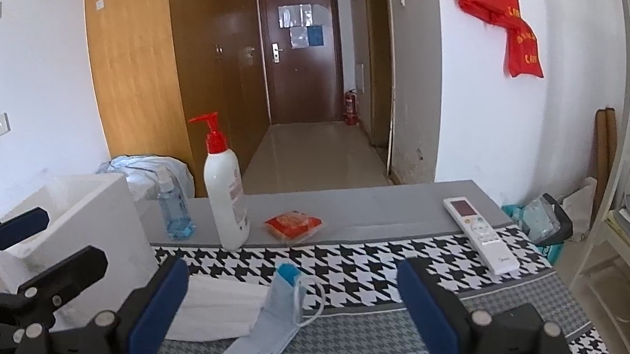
- From the camera's view, to catch the remote before it topples sideways into the red packet at (291, 224), put the support on its left or right side?
a. left
b. right
- a.
- If we cropped this photo down to only its right half, would the remote still be in it?
a. yes
b. no
- a.
